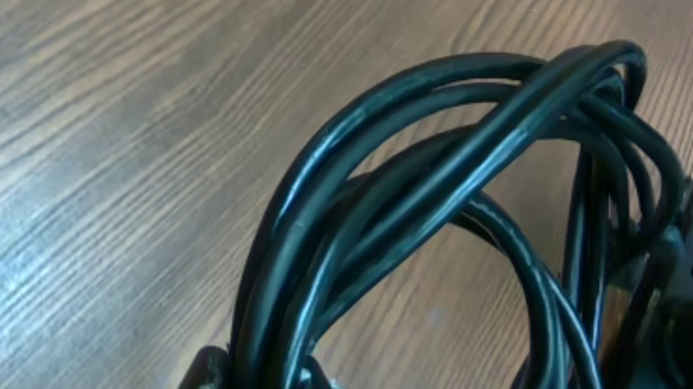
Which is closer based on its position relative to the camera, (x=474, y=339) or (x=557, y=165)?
(x=474, y=339)

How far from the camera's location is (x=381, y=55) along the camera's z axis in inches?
15.58

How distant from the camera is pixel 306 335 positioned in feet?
0.277

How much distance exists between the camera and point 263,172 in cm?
33.0

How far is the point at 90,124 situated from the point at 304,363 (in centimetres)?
24.7

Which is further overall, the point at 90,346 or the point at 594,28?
the point at 594,28

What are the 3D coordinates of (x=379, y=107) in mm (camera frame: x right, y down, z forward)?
(5, -14, 101)

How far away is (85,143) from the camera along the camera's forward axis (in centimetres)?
28.9

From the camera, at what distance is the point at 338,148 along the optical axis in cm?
9.8

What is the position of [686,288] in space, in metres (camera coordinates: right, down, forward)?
(0.211, 0.059, 0.413)

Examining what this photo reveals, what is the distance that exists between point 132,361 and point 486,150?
224mm

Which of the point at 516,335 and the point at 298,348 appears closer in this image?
the point at 298,348

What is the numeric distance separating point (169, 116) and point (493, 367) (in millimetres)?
230

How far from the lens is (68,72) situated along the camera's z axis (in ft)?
0.966

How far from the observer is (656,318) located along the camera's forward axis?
38.7 centimetres

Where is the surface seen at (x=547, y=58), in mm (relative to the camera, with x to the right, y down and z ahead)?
(148, -102, 470)

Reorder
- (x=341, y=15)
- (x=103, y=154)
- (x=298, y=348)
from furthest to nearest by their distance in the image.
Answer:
(x=341, y=15) → (x=103, y=154) → (x=298, y=348)

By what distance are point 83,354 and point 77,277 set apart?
35 mm

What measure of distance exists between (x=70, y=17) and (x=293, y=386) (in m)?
0.286

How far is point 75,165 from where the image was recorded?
28.3 centimetres

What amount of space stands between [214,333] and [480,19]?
11.69 inches

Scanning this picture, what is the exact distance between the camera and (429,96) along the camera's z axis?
105 millimetres

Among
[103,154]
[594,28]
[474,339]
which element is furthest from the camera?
[594,28]
